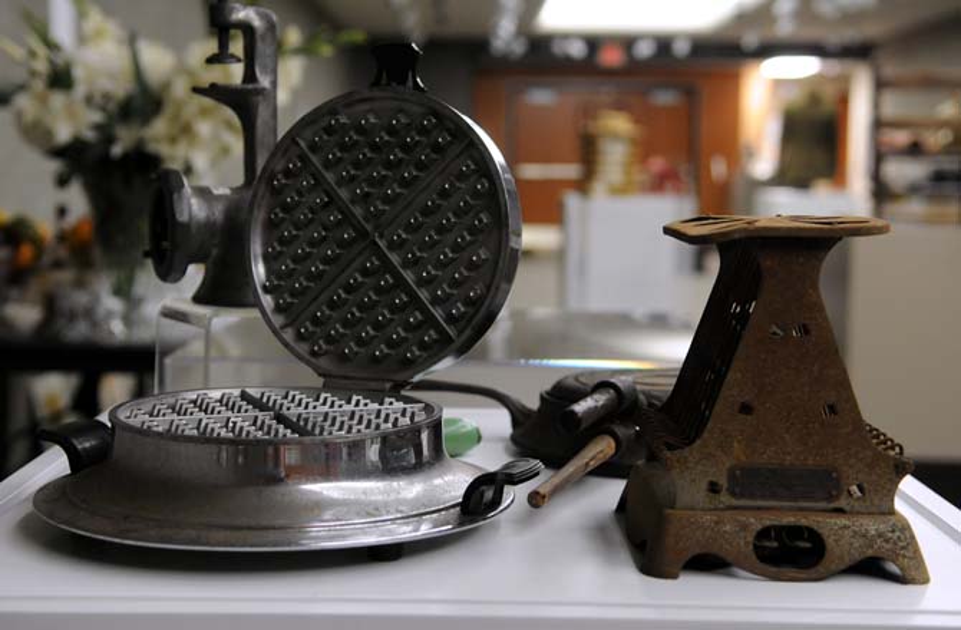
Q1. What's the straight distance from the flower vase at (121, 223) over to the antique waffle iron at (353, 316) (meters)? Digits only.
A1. 1.112

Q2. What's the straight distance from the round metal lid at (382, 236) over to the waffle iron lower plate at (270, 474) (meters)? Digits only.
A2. 0.240

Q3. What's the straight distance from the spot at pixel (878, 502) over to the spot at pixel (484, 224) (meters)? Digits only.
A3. 0.310

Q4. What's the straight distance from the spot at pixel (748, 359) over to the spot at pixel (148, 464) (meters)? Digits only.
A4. 0.337

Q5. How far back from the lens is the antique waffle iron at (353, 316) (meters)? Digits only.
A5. 1.190

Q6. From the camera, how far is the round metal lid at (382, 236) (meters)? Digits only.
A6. 1.188

